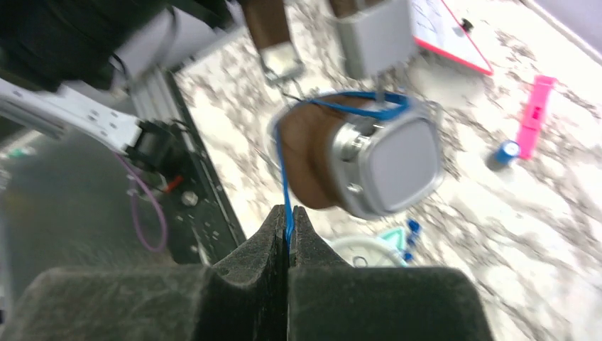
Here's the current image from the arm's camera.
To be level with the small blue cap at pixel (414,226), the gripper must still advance 180 millimeters.
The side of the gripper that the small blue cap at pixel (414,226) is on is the right.
